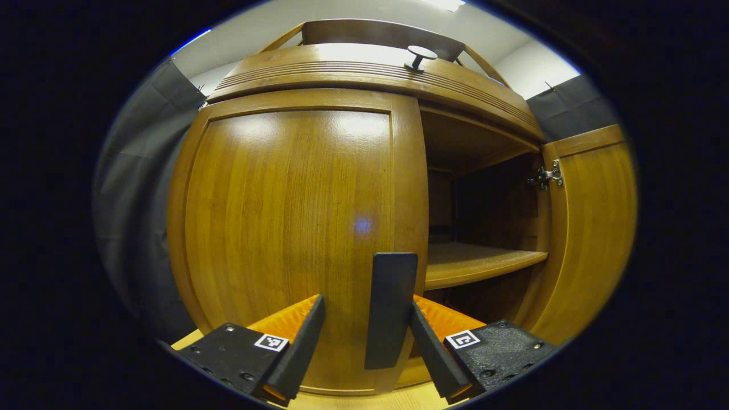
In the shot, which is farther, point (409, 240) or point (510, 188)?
point (510, 188)

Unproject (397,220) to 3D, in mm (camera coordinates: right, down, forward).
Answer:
(31, 12, 154)

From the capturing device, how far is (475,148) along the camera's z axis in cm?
28.0

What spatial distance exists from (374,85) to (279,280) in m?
0.245

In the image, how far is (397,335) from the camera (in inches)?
4.16

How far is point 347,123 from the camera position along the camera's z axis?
0.154m

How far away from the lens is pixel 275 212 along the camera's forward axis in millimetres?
139

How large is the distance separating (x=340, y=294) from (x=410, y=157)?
154 millimetres

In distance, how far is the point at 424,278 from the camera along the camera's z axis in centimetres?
14.9

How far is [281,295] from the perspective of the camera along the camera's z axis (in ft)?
0.442

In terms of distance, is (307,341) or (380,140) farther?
(380,140)

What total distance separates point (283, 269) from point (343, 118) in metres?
0.164

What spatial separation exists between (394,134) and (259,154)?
0.127 meters

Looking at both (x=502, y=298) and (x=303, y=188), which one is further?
(x=502, y=298)

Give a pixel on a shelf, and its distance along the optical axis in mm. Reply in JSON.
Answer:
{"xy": [484, 262], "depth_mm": 206}

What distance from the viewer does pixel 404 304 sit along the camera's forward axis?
108 millimetres

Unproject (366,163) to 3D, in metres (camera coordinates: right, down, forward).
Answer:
(0.004, -0.044, 0.153)

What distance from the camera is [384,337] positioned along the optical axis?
4.14 inches
